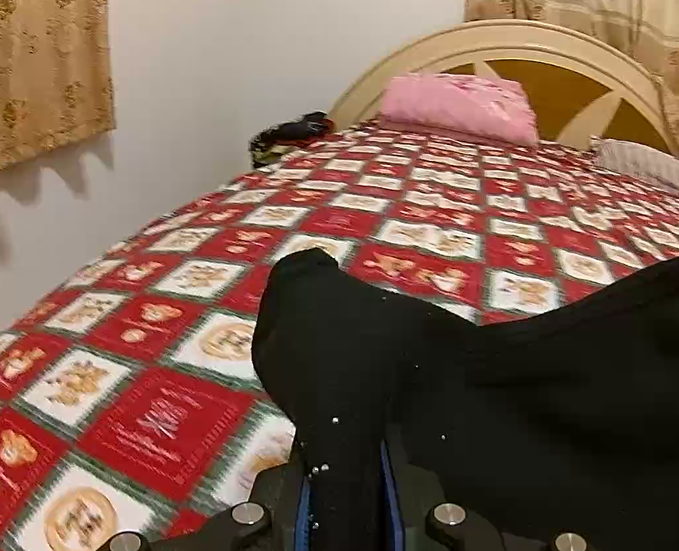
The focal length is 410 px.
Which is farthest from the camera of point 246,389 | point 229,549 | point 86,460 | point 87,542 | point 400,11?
point 400,11

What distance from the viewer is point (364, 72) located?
161.1cm

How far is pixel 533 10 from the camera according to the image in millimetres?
1259

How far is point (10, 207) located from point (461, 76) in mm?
1545

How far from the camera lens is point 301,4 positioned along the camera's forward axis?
1562mm

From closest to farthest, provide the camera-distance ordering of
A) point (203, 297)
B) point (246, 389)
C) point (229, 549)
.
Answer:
point (229, 549)
point (246, 389)
point (203, 297)

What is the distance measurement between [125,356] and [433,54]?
5.356 ft

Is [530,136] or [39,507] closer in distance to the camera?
[39,507]

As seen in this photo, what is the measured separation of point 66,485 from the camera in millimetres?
193

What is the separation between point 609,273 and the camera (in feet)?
1.520

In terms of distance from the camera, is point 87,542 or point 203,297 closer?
point 87,542

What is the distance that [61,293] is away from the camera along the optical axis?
1.367ft

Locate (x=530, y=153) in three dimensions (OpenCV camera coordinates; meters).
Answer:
(0.605, -0.411, 1.163)

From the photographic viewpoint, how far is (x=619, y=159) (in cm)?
122.0

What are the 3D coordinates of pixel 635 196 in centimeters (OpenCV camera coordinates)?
(79.4, -24.5, 87.1)

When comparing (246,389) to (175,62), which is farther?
(175,62)

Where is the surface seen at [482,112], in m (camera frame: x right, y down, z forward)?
(0.469, -0.556, 1.215)

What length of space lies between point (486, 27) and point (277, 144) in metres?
1.008

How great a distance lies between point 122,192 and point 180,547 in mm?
1375

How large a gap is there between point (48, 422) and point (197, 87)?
143.5 centimetres

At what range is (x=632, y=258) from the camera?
20.30 inches

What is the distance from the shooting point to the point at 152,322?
35.2cm

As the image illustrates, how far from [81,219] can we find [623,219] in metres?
1.441
